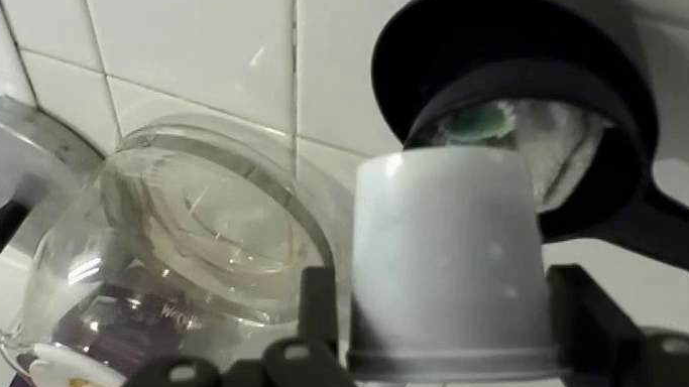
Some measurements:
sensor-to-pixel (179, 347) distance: 390 millimeters
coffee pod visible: 1
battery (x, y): not in view
